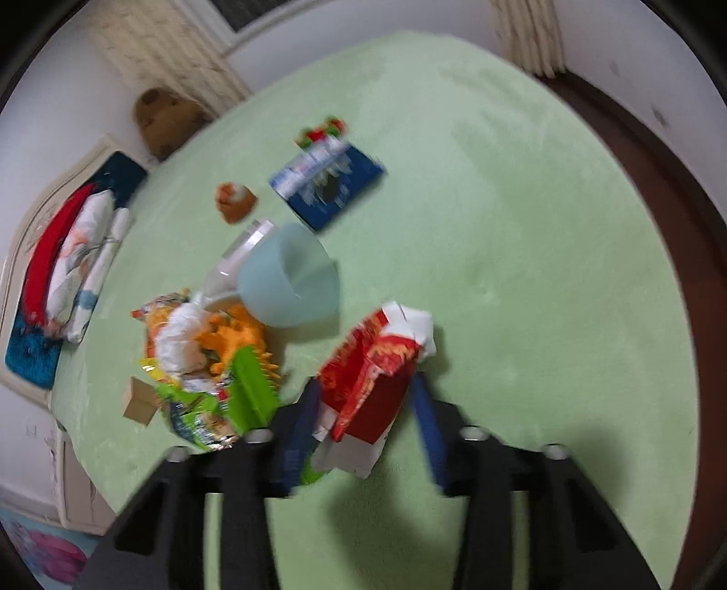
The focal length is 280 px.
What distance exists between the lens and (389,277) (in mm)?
170

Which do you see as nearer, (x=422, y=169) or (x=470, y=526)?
(x=470, y=526)

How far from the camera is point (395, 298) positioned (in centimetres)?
16.2

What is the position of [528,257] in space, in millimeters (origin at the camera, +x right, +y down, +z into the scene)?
(93, -33, 139)

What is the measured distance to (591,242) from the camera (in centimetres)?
12.5

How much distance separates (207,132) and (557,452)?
1692mm

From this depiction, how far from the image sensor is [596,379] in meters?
0.098

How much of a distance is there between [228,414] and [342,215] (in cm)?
17.3

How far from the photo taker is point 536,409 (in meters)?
0.106

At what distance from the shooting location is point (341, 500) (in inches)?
4.68

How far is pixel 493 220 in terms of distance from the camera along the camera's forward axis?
158mm

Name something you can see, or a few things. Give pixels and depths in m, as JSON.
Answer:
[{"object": "blue packet", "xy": [327, 182], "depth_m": 0.201}, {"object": "pale blue cup", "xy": [291, 277], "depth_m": 0.146}, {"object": "orange snack bag", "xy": [154, 313], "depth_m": 0.211}, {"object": "green snack wrapper", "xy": [214, 409], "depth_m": 0.120}]

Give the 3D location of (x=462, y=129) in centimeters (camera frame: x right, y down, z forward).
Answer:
(9.3, -17.9, 21.5)

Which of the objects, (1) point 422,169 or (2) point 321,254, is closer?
(2) point 321,254

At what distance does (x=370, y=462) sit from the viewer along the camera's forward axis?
0.386 ft

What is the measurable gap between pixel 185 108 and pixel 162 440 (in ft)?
7.611

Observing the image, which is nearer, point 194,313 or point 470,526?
point 470,526

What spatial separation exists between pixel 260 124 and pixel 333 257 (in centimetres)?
61.9
